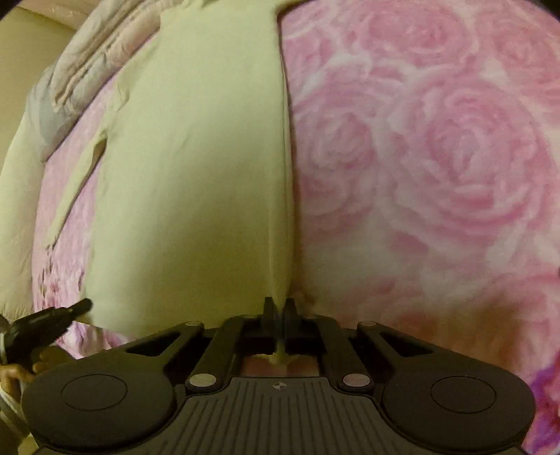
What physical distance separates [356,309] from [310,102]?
0.157 meters

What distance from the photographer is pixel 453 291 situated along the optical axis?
0.404 feet

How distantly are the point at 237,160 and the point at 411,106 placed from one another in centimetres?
13.2

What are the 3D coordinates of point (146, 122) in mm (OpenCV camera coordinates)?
(-163, -149, 269)

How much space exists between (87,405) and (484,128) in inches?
8.86

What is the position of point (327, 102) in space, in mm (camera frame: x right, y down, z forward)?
(37, -108, 178)

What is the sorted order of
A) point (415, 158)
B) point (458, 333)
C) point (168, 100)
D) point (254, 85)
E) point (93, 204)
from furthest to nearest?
point (93, 204) → point (168, 100) → point (254, 85) → point (415, 158) → point (458, 333)

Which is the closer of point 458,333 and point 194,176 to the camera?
point 458,333

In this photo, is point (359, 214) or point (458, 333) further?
point (359, 214)

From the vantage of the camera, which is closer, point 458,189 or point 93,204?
point 458,189

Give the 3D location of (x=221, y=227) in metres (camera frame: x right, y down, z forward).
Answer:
(-0.042, -0.011, 0.187)

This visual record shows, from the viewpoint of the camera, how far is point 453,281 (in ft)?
0.405

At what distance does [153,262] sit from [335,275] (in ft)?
0.552

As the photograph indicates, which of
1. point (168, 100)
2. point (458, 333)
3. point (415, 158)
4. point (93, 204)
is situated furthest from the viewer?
point (93, 204)

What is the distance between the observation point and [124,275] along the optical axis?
256 millimetres

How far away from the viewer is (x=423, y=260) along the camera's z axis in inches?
5.30

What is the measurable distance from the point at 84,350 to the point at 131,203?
0.323 meters

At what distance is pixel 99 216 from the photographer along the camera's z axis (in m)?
0.350

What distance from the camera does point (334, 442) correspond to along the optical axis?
4.1 centimetres

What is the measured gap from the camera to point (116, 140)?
13.94 inches

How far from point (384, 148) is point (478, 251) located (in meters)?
0.088

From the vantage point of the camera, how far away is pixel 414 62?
0.474 feet

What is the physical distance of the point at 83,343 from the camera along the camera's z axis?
14.16 inches
